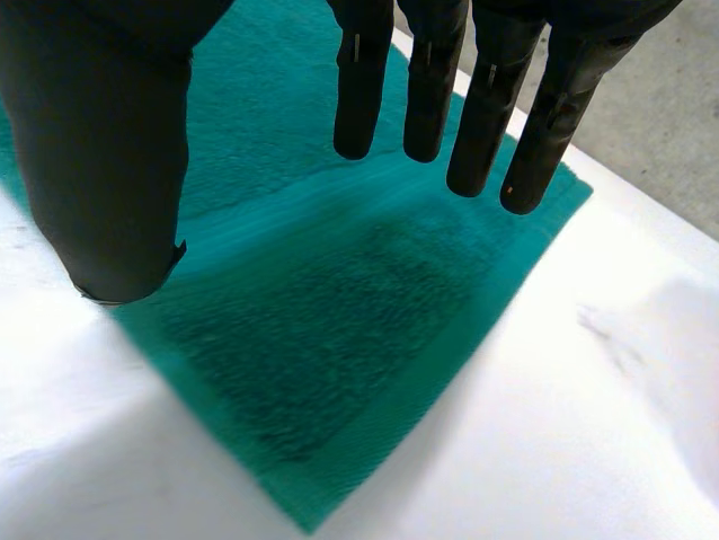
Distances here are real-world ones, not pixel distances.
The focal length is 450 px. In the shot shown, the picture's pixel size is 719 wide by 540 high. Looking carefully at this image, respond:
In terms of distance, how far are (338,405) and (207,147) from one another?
0.435ft

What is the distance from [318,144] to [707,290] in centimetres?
32.2

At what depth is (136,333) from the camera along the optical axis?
120 millimetres

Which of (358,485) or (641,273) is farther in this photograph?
(641,273)

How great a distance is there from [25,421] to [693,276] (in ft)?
1.402

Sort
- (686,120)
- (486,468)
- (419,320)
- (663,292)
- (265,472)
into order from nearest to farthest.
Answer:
(265,472) → (486,468) → (419,320) → (663,292) → (686,120)

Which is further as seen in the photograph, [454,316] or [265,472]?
[454,316]

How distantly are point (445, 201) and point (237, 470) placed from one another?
0.190 meters

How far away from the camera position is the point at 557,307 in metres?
0.223

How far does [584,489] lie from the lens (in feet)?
0.476

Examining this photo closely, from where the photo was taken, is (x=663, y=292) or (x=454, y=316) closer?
(x=454, y=316)

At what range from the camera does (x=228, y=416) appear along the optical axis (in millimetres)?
114

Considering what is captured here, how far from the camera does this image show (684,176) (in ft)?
1.626

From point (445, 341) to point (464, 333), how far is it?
0.012m

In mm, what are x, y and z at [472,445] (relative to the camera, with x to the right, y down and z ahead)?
(36, 55, 140)

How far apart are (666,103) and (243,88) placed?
18.64 inches

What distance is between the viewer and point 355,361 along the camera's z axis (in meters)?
0.145

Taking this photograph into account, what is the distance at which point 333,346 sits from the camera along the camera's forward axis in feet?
0.477

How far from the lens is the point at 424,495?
121 mm

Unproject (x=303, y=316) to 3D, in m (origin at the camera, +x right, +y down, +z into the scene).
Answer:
(-0.019, 0.016, 0.150)

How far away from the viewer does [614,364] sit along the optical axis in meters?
0.207

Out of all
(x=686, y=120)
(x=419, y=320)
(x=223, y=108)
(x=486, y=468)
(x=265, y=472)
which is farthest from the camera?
(x=686, y=120)

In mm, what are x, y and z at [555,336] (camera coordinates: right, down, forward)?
(89, 30, 203)
